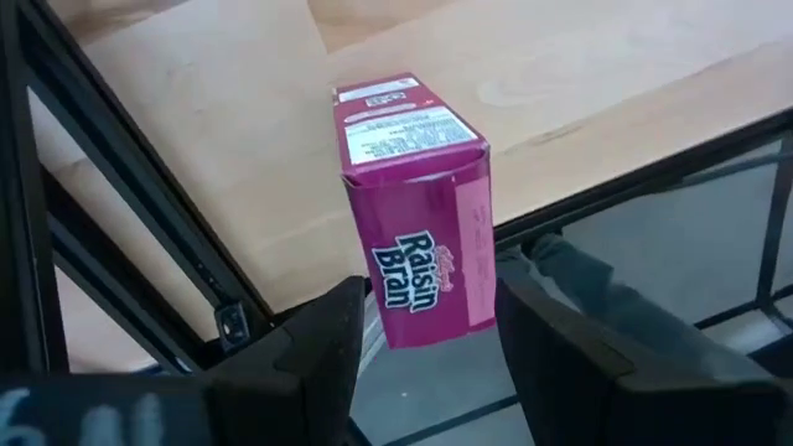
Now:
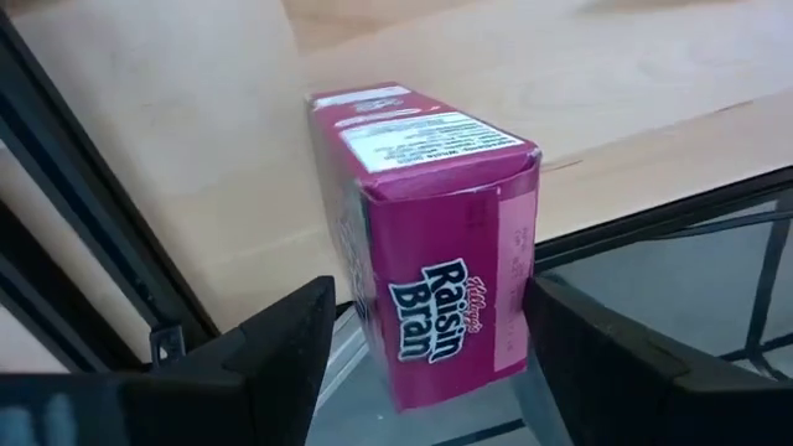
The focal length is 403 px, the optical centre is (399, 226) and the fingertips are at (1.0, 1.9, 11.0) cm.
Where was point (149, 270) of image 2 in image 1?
[210, 257]
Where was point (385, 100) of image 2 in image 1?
[393, 95]
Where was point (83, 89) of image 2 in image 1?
[147, 105]
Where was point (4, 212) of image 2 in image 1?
[85, 217]
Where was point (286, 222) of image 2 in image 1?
[319, 206]
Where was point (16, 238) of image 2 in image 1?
[96, 239]
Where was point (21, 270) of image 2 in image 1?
[103, 266]
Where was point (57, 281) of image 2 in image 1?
[132, 273]
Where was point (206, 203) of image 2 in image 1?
[251, 194]
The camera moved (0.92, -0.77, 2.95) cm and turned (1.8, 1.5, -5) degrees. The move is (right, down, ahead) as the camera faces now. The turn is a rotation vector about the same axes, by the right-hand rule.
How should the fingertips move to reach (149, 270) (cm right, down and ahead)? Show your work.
In image 1: (210, 257)
Lens distortion: small
Without the rotation = (210, 257) rotated by (-1.8, -1.5, 5) degrees = (194, 253)
Parallax in x = 194 - 149 = 45 px
Pixels from centre = 194 - 399 = -205 px
Depth = (focal length * move right - pixels from centre * move ahead) / parallax = (403 * 0.92 - (-205) * 2.95) / 45 = (370.76 - (-604.75)) / 45 = 975.51 / 45 = 21.7 cm
Right of the camera = (x - centre x) * depth / focal length = (149 - 399) * 21.7 / 403 = -13.5 cm
Down from the camera = (y - centre y) * depth / focal length = (270 - 226) * 21.7 / 403 = 2.4 cm
From the fingertips = (right, down, depth) - fingertips = (-13.5, 2.4, 21.7) - (1.0, 1.9, 11.0) = (-14.5, 0.5, 10.7) cm
Would the fingertips close on that exact spot? no
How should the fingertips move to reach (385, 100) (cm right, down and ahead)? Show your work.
In image 1: (393, 95)
Lens distortion: small
Without the rotation = (393, 95) rotated by (-1.8, -1.5, 5) degrees = (393, 108)
Parallax in x = 393 - 385 = 8 px, too small to triangulate
Estimated depth ≈ 15.2 cm
Right of the camera = (x - centre x) * depth / focal length = (385 - 399) * 15.2 / 403 = -0.5 cm
Down from the camera = (y - centre y) * depth / focal length = (100 - 226) * 15.2 / 403 = -4.8 cm
From the fingertips = (right, down, depth) - fingertips = (-0.5, -4.8, 15.2) - (1.0, 1.9, 11.0) = (-1.5, -6.7, 4.2) cm
Would the fingertips close on that exact spot? no
